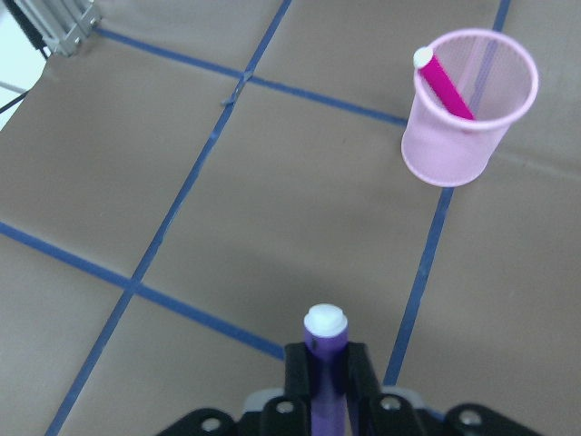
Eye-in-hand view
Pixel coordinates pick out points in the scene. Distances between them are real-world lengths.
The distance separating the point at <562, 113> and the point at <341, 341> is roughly 16.9 inches.
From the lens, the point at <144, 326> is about 14.9 inches away.
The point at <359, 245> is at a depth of 15.6 inches.
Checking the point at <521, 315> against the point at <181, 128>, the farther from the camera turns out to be the point at <181, 128>.
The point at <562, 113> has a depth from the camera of 17.5 inches.
